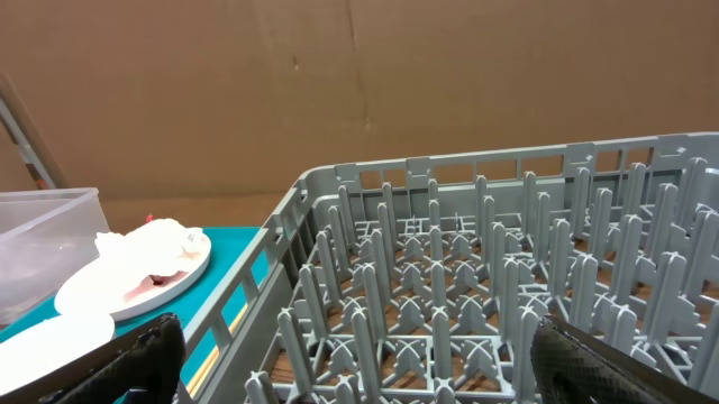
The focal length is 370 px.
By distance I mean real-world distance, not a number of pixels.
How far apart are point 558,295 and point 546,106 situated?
0.311 meters

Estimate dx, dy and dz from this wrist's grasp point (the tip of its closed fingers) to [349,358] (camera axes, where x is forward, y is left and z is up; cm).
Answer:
(19.5, 0.5, -9.1)

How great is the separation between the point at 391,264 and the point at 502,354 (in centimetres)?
14.5

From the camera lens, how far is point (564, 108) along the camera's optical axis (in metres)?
0.511

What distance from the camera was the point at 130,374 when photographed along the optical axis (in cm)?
7.4

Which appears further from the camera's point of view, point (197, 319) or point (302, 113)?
point (302, 113)

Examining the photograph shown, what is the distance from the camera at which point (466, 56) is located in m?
0.513

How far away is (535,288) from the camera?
33.2 centimetres

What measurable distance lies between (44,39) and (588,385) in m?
0.956

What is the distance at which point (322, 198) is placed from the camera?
49.6cm

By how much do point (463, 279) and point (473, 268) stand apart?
0.016m

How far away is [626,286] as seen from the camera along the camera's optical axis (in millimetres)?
305

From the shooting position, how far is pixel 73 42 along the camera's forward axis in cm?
67.4

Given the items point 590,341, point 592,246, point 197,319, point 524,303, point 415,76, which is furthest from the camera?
point 415,76

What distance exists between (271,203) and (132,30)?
385 millimetres

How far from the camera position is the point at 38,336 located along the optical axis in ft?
1.123

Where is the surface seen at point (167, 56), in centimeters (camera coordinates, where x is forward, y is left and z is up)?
(63.3, 33.0, 25.2)

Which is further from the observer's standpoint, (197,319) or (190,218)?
(190,218)

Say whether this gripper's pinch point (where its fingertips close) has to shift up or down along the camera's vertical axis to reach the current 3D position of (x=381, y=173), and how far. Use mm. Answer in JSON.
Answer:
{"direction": "up", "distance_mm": 70}

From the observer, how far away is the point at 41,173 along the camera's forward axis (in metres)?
0.898

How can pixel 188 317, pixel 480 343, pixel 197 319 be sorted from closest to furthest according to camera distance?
1. pixel 197 319
2. pixel 480 343
3. pixel 188 317

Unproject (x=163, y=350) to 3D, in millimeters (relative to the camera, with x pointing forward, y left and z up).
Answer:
(85, 45, -35)

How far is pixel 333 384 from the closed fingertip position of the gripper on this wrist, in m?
0.222

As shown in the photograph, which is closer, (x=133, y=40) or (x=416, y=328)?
(x=416, y=328)

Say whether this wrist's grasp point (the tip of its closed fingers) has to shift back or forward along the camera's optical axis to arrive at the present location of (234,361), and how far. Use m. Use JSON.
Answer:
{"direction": "forward", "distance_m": 0.170}

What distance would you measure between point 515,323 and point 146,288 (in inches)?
16.28

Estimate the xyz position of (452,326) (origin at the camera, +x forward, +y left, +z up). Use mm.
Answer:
(333, -88, -115)
